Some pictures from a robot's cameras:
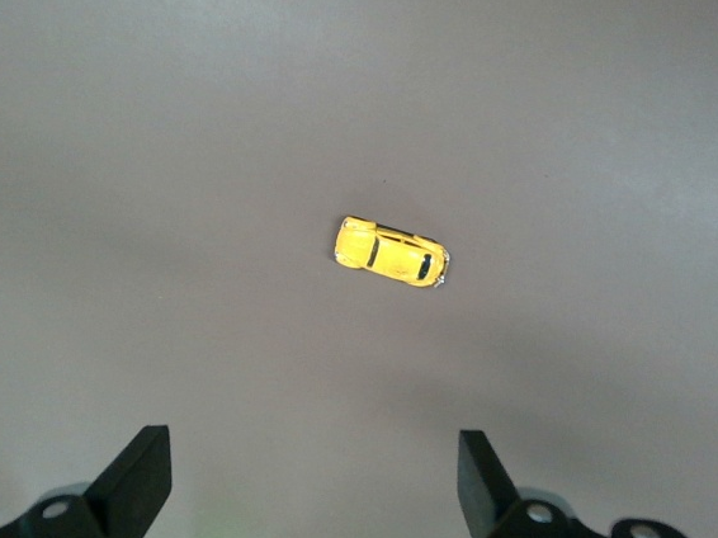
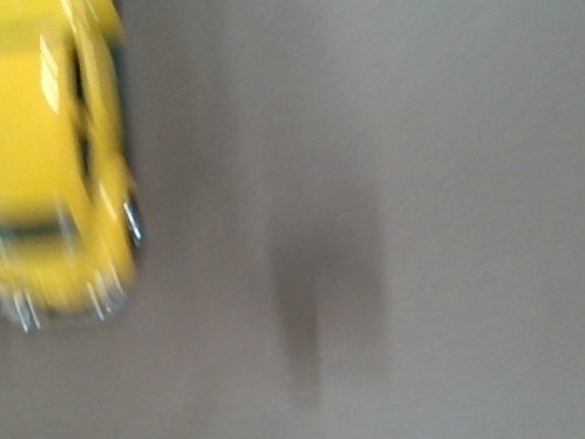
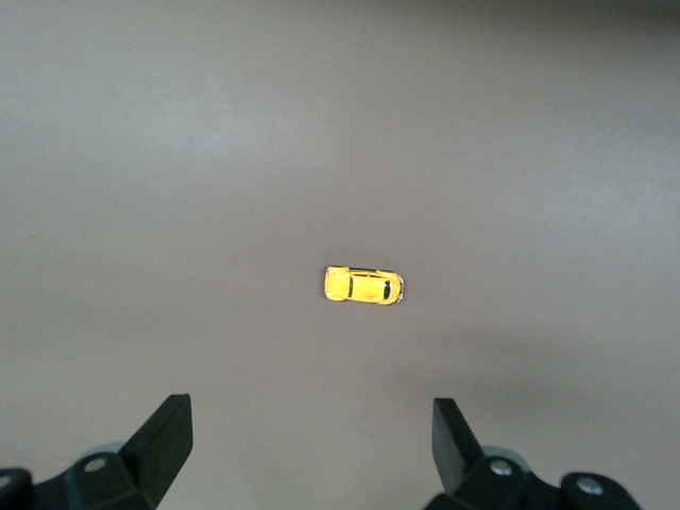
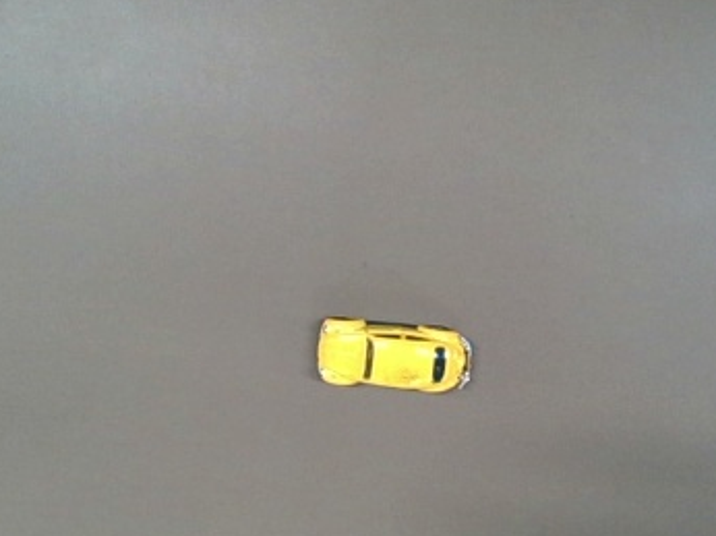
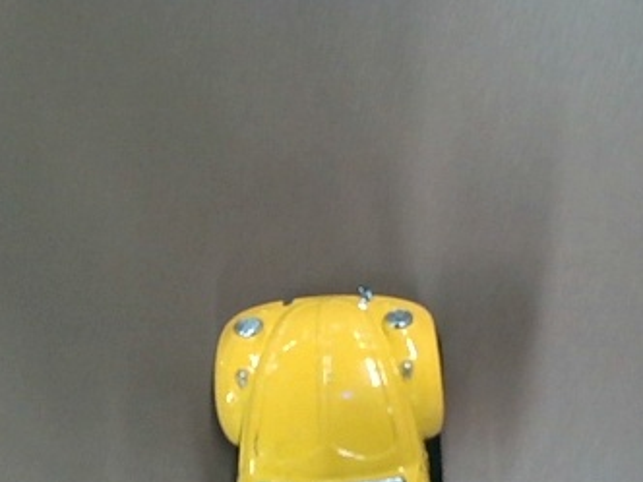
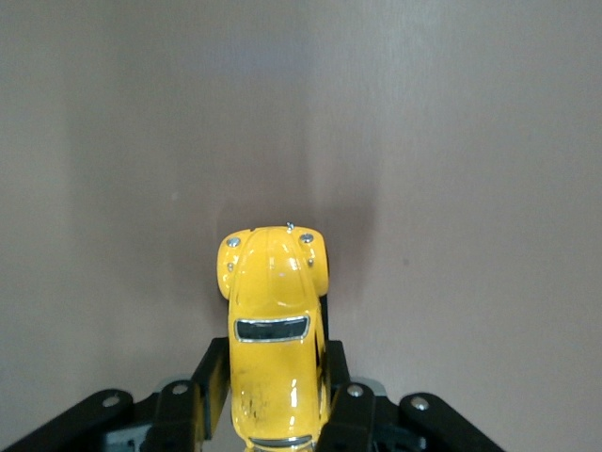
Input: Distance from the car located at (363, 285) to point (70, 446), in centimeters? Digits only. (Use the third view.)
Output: 54.0
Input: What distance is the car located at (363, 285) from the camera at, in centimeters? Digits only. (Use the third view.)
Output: 56.1
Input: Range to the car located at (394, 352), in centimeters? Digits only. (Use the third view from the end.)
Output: 56.3
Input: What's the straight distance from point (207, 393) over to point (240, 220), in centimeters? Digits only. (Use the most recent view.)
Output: 7.6
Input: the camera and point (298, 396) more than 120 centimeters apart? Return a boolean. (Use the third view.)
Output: false
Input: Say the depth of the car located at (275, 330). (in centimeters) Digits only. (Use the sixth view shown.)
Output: 14.4
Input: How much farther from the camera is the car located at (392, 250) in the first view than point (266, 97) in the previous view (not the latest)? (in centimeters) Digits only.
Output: 28.7
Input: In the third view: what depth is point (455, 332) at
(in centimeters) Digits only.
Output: 59.7
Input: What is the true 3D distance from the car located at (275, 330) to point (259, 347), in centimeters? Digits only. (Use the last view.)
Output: 0.9
